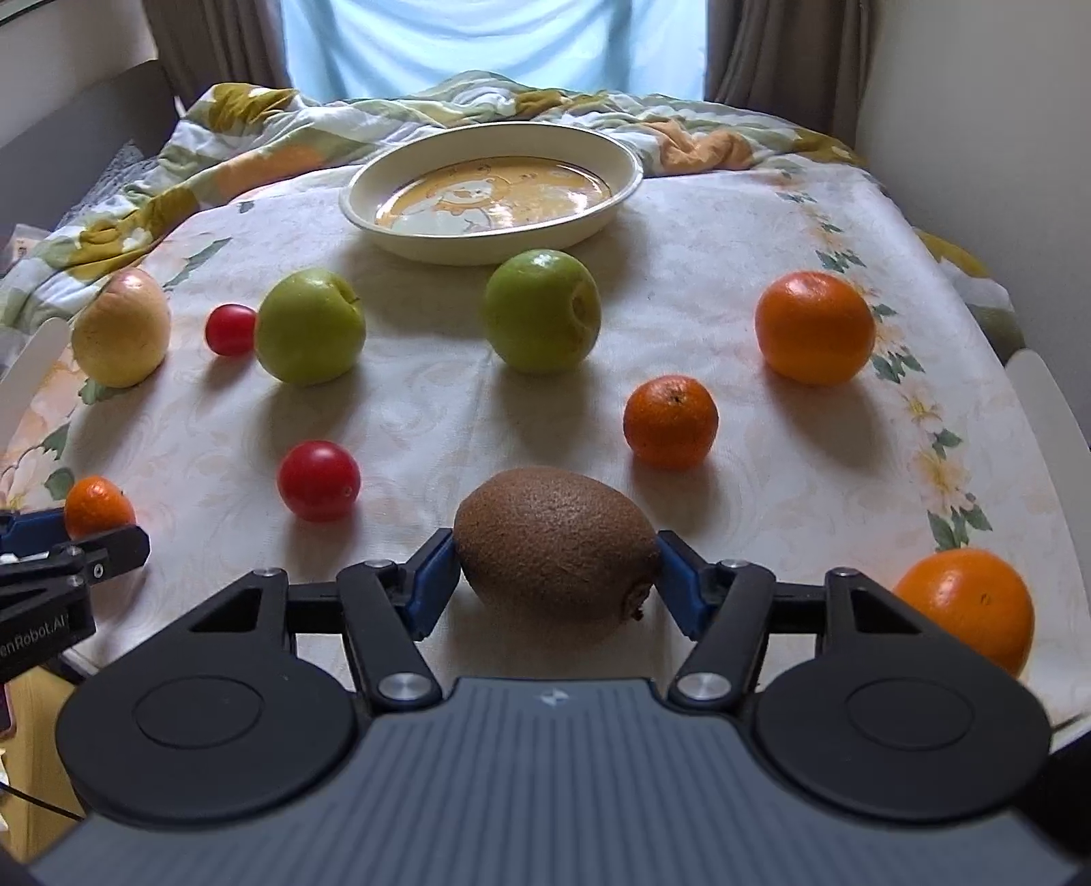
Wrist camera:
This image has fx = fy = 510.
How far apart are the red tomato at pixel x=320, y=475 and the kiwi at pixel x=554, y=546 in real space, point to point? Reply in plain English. About 96 millimeters apart.
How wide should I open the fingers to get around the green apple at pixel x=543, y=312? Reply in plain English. I'd estimate 48 millimeters.
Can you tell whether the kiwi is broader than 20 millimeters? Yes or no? Yes
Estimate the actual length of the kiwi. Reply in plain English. Looks like 54 millimeters.
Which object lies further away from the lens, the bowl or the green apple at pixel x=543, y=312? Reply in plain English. The bowl is further away.
